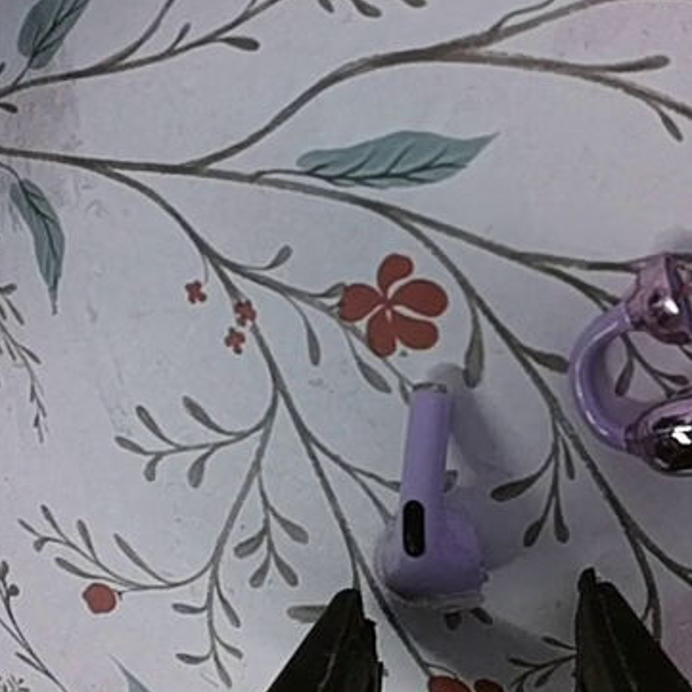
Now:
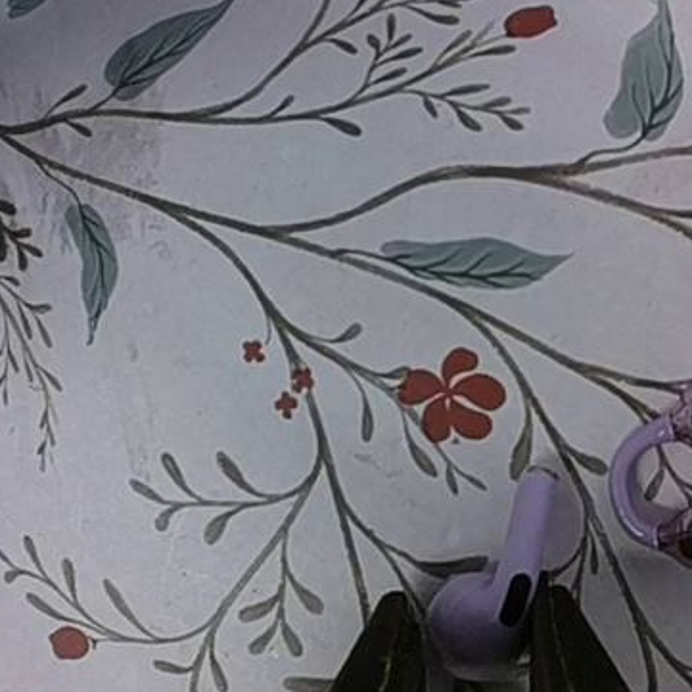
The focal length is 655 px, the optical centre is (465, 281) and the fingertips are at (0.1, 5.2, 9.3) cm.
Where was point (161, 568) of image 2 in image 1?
[159, 516]
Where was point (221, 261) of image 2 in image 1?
[151, 208]
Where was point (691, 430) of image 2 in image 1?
[649, 318]
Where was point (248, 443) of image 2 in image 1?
[208, 384]
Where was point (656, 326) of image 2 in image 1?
[604, 200]
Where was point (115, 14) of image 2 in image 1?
out of view
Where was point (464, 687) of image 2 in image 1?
[457, 611]
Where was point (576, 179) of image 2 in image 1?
[491, 48]
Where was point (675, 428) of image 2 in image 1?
[632, 317]
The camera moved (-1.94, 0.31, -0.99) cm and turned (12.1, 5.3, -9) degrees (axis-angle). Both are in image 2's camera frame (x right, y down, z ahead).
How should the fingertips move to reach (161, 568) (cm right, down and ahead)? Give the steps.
In image 1: (159, 516)
Lens distortion: large, but it mostly cancels out here
With the camera's turn undone = (159, 516) rotated by (-12.1, -5.3, 9) degrees = (-6, 639)
Disparity in x = -6 - 161 = -167 px
Pixels from centre = -6 - 465 = -471 px
Depth = (focal length × move right - pixels from centre × move ahead) / disparity = (655 × (-1.94) - (-471) × (-0.99)) / (-167) = (-1270.7 - 466.29) / (-167) = -1736.99 / (-167) = 10.4 cm
Right of the camera ≈ -5.6 cm
Down from the camera ≈ 5.3 cm
From the fingertips = (right, down, depth) - fingertips = (-5.6, 5.3, 10.4) - (0.1, 5.2, 9.3) = (-5.7, 0.1, 1.1) cm
Between the fingers? no
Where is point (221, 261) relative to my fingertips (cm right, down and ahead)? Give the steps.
In image 1: (151, 208)
Lens distortion: too large to triangulate
Depth ≈ 10.8 cm
Right of the camera ≈ -4.2 cm
Down from the camera ≈ -0.3 cm
From the fingertips = (right, down, depth) - fingertips = (-4.2, -0.3, 10.8) - (0.1, 5.2, 9.3) = (-4.3, -5.5, 1.5) cm
Between the fingers? no
